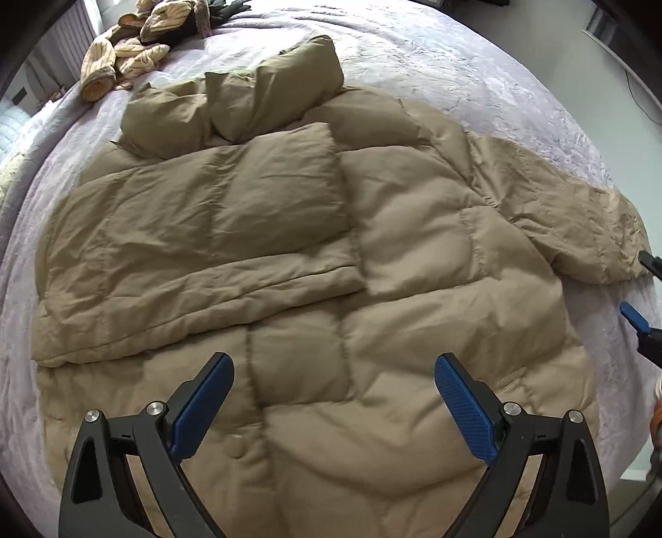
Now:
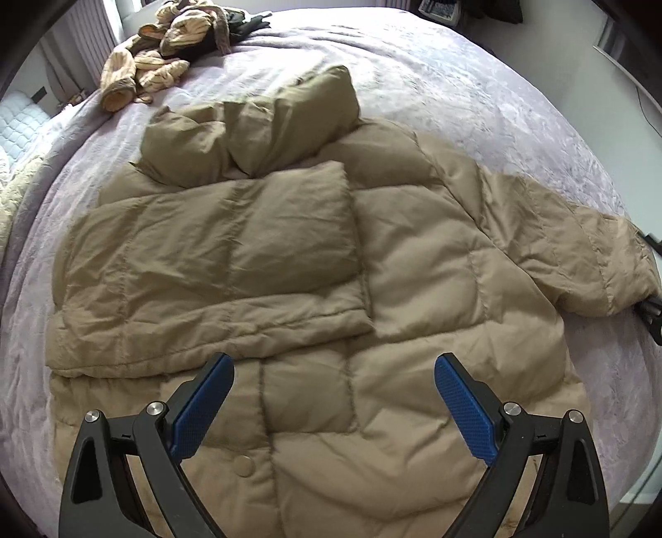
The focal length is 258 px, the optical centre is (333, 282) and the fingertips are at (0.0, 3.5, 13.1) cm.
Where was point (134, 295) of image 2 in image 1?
[115, 268]
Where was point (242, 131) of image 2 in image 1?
[224, 100]
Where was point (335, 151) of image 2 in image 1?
[319, 115]
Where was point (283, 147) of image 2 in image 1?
[266, 113]
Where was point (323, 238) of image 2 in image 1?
[310, 194]
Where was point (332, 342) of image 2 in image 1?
[323, 301]
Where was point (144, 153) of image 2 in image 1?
[124, 130]
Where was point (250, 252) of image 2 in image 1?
[234, 214]
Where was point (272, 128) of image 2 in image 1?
[255, 94]
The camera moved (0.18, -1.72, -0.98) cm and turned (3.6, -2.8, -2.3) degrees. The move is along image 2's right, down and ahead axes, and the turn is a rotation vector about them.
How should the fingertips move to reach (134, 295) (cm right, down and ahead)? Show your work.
In image 1: (115, 268)
Lens distortion: too large to triangulate
Depth ≈ 16.2 cm
Right of the camera ≈ -15.9 cm
Down from the camera ≈ 1.0 cm
From the fingertips = (right, down, depth) − fingertips = (-15.9, 1.0, 16.2) − (0.0, 3.5, 13.1) = (-15.9, -2.5, 3.1) cm
Between the fingers? no
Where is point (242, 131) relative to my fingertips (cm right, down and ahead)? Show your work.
In image 1: (224, 100)
Lens distortion: too large to triangulate
Depth ≈ 20.0 cm
Right of the camera ≈ -8.5 cm
Down from the camera ≈ -14.1 cm
From the fingertips = (right, down, depth) − fingertips = (-8.5, -14.1, 20.0) − (0.0, 3.5, 13.1) = (-8.5, -17.6, 6.9) cm
Between the fingers? no
